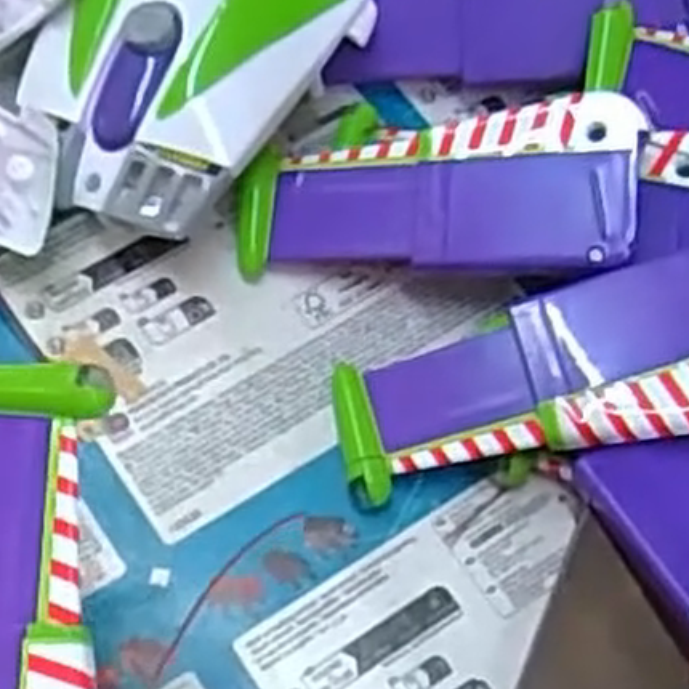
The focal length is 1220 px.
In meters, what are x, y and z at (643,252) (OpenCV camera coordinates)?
(0.084, -0.025, 0.345)

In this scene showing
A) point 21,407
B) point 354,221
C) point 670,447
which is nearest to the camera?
point 21,407

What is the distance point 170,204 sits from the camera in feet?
1.202

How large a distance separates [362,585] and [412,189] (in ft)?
0.388

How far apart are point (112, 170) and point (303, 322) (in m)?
0.072

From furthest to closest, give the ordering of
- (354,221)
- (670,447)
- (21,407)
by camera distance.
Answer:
(354,221) > (670,447) > (21,407)

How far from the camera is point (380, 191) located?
14.63 inches

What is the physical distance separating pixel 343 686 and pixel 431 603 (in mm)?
34

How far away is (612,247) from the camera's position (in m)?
0.348

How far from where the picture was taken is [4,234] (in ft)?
1.199

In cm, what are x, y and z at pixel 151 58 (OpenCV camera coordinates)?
(-5.7, -8.4, 37.2)

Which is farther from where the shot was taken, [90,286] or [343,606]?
[90,286]

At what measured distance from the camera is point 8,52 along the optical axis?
412mm

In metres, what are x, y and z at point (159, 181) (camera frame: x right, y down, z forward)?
(-0.054, -0.047, 0.365)

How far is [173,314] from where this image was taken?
374mm

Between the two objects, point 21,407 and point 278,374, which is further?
point 278,374

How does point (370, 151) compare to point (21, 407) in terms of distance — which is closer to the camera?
point (21, 407)

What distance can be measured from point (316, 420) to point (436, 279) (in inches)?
2.33

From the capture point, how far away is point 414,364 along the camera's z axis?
359 millimetres

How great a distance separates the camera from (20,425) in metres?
0.269

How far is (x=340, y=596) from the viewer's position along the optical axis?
0.336 metres

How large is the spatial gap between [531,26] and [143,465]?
18.4 cm

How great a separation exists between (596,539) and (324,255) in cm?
11.8
